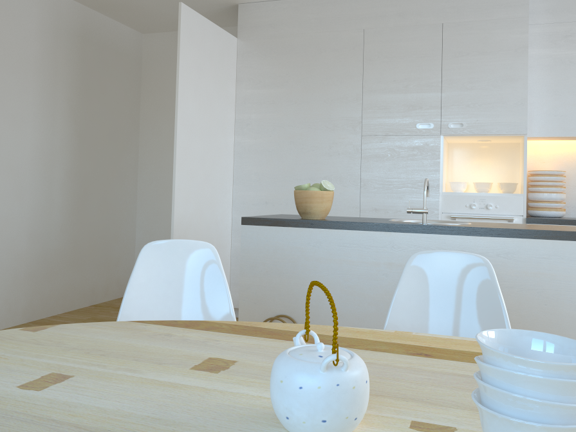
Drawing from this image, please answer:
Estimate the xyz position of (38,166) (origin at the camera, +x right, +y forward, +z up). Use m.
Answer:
(-2.01, 4.54, 0.40)

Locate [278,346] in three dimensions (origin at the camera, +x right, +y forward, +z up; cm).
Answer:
(-2, 131, -29)

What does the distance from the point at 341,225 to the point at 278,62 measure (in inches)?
94.9

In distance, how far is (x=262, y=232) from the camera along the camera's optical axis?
2.83 meters

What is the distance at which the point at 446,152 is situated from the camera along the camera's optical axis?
469 centimetres

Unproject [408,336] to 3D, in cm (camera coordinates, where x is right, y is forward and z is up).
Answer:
(30, 144, -30)

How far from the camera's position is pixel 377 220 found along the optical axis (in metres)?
2.87

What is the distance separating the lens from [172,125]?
18.7 feet

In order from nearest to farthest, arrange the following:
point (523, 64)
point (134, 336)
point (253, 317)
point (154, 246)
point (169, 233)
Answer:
point (134, 336) → point (154, 246) → point (253, 317) → point (523, 64) → point (169, 233)

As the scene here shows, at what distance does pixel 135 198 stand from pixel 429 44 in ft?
10.7

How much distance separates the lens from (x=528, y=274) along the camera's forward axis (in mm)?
2444

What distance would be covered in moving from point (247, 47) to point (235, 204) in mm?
1350

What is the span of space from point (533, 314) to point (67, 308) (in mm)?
3889

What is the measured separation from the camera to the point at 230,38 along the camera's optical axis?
4.67m

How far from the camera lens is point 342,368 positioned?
809mm

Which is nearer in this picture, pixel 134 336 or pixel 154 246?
pixel 134 336

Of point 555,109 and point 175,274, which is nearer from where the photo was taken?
point 175,274

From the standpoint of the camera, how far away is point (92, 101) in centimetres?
510

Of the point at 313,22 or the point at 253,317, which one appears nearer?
the point at 253,317

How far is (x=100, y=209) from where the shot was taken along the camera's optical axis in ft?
17.4

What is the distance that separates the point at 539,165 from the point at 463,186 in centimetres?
68

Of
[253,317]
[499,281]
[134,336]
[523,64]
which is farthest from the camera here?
[523,64]

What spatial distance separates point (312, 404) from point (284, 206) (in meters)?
3.91
